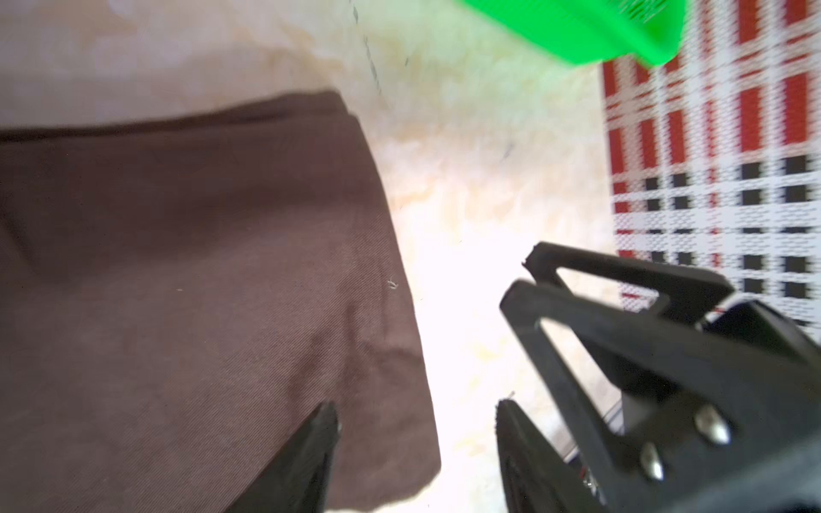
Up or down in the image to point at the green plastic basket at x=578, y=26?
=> Up
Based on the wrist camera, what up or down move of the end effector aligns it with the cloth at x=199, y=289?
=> 0.2 inches up
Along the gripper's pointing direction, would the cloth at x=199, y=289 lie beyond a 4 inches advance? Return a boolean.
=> False
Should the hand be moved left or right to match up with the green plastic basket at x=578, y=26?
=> Right
